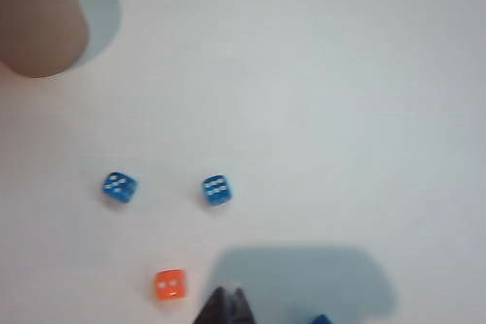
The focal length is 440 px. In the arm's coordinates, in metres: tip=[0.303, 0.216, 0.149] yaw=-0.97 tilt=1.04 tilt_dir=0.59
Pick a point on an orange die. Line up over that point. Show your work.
Orange die: at (169, 283)
Spot straight below the gripper: (246, 322)
Gap right in the image ~ -0.034 m
Gap up in the image ~ 0.014 m
Image right, in the arm's axes = (cos(yaw), sin(yaw)) = (cos(-0.97), sin(-0.97)) = (0.565, -0.825)
Image up, in the arm's axes = (-sin(yaw), cos(yaw)) = (0.825, 0.565)
Move = gap right * image right + gap up * image up = -0.034 * (0.565, -0.825) + 0.014 * (0.825, 0.565) = (-0.008, 0.036) m
New position = tip + move = (0.303, 0.216) + (-0.008, 0.036) = (0.295, 0.252) m
Length of the move = sqrt((-0.008)**2 + 0.036**2) = 0.037 m
Lined up before the move (within 0.02 m)? 0.037 >= 0.02, so no
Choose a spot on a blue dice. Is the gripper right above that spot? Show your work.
Blue dice: at (120, 186)
Spot straight below the gripper: (246, 322)
Gap right in the image ~ -0.063 m
Gap up in the image ~ 0.058 m
Image right, in the arm's axes = (cos(yaw), sin(yaw)) = (cos(-0.97), sin(-0.97)) = (0.565, -0.825)
Image up, in the arm's axes = (-sin(yaw), cos(yaw)) = (0.825, 0.565)
Move = gap right * image right + gap up * image up = -0.063 * (0.565, -0.825) + 0.058 * (0.825, 0.565) = (0.012, 0.085) m
New position = tip + move = (0.303, 0.216) + (0.012, 0.085) = (0.315, 0.301) m
Length of the move = sqrt(0.012**2 + 0.085**2) = 0.086 m
Lined up (within 0.02 m)? 0.086 >= 0.02, so no
